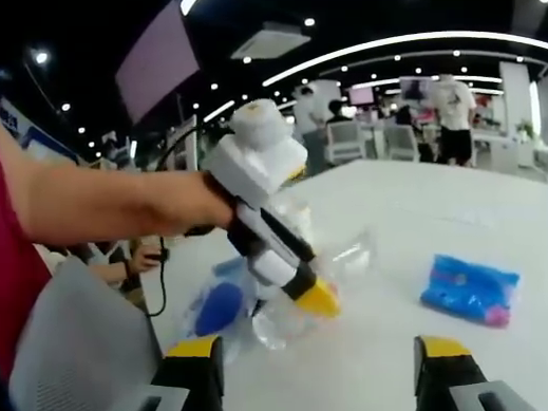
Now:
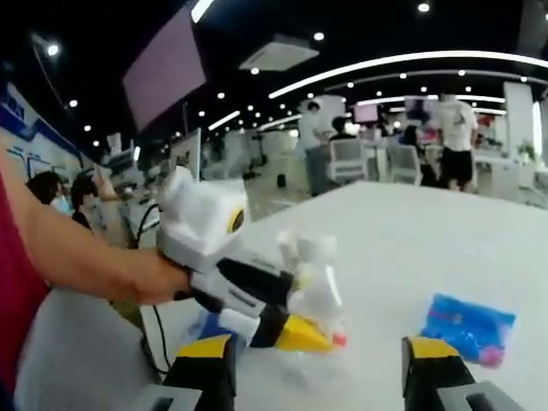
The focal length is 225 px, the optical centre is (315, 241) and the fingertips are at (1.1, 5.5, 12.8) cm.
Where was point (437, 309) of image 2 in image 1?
[439, 269]
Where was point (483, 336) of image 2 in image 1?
[487, 296]
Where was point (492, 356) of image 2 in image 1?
[498, 317]
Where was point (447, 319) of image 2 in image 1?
[449, 280]
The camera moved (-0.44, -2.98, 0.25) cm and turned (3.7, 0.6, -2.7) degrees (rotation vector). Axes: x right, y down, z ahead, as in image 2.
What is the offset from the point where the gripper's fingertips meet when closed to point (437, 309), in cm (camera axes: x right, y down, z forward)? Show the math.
Match in image 1: (439, 269)
Lens distortion: too large to triangulate
Estimated depth ≈ 26.5 cm
Right of the camera ≈ 16.7 cm
Down from the camera ≈ 9.2 cm
From the fingertips = (right, down, depth) - fingertips = (16.7, 9.2, 26.5) - (1.1, 5.5, 12.8) = (15.6, 3.7, 13.7) cm
Between the fingers? no
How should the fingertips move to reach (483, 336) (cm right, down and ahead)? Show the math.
Match in image 1: (487, 296)
Lens distortion: too large to triangulate
Estimated depth ≈ 21.4 cm
Right of the camera ≈ 22.0 cm
Down from the camera ≈ 12.4 cm
From the fingertips = (right, down, depth) - fingertips = (22.0, 12.4, 21.4) - (1.1, 5.5, 12.8) = (20.9, 6.9, 8.6) cm
Between the fingers? no
